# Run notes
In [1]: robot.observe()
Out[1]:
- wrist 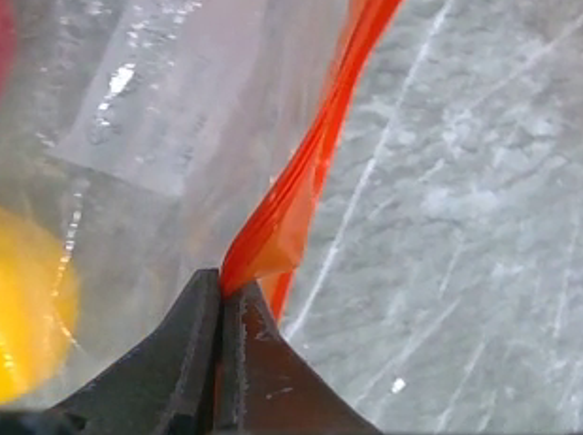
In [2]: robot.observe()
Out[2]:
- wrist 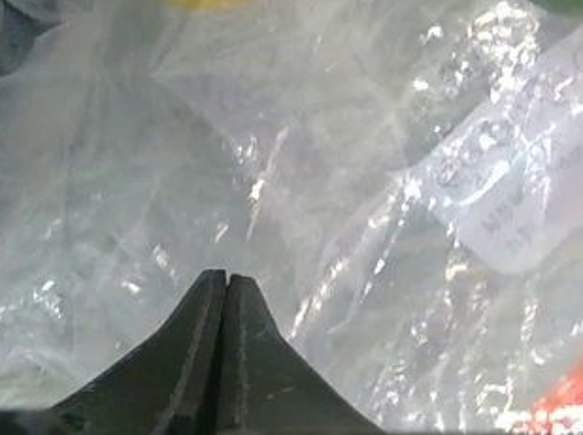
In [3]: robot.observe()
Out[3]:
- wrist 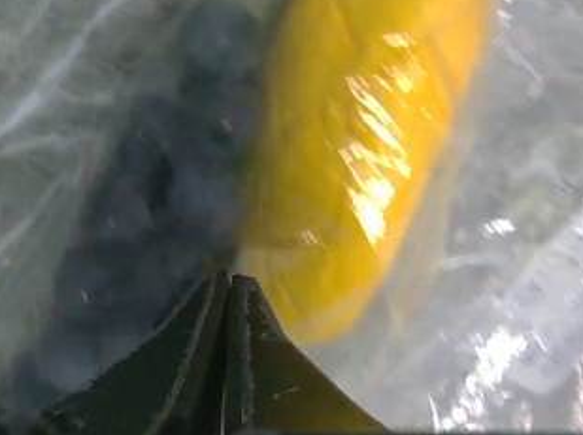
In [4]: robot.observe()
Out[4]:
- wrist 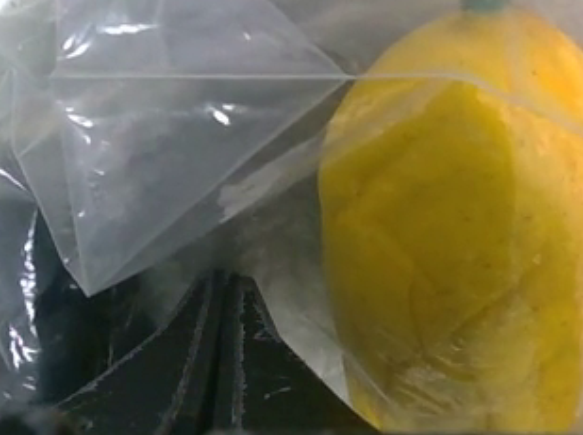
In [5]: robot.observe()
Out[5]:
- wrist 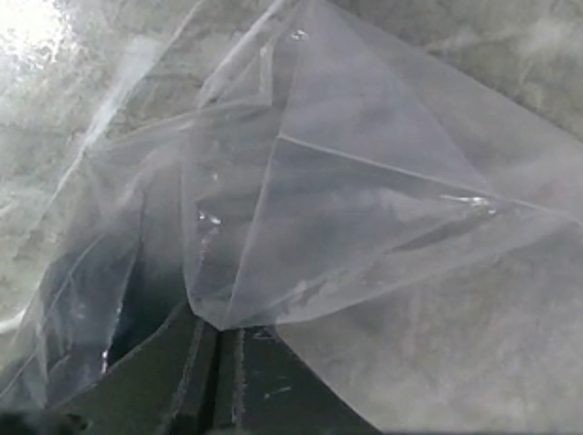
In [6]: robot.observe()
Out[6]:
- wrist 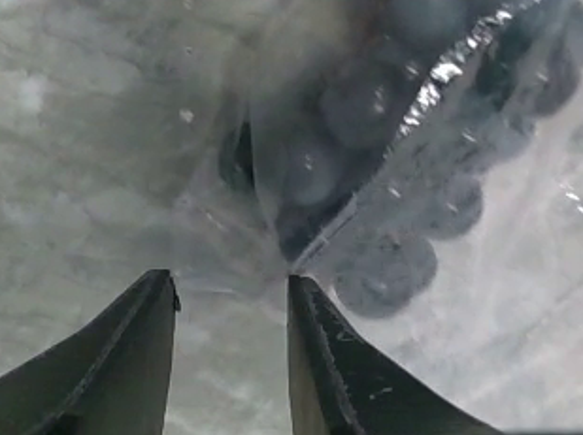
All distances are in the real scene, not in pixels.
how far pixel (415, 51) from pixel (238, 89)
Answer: 0.045m
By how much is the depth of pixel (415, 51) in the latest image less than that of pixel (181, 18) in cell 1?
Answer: 0.121m
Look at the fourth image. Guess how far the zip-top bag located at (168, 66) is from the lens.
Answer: 0.122m
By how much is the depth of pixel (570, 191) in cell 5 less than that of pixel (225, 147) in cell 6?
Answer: 0.025m
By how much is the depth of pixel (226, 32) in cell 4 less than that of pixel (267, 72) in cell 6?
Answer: 0.043m
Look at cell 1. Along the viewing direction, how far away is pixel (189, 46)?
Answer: 0.269m
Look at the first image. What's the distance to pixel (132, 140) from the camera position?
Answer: 0.271m
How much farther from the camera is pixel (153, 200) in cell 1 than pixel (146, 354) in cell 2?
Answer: 0.183m
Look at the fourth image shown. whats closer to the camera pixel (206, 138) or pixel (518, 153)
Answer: pixel (518, 153)
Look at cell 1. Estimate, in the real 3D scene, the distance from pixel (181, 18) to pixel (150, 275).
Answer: 0.102m
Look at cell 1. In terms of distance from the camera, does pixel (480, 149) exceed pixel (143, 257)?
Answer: yes
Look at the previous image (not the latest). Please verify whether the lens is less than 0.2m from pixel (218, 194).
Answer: yes
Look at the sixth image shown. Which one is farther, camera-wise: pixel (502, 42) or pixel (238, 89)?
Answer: pixel (238, 89)
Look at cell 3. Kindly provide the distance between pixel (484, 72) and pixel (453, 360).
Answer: 0.122m
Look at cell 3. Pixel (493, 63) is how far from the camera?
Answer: 0.228m
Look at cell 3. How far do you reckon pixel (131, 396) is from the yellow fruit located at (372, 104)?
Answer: 0.091m
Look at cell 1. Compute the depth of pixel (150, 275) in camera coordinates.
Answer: 0.294m
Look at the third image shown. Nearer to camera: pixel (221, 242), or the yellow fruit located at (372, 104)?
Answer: the yellow fruit located at (372, 104)
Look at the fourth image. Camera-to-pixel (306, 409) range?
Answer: 0.082m
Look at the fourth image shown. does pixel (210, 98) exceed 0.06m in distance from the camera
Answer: yes
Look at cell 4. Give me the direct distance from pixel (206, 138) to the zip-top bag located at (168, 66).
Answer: 0.015m
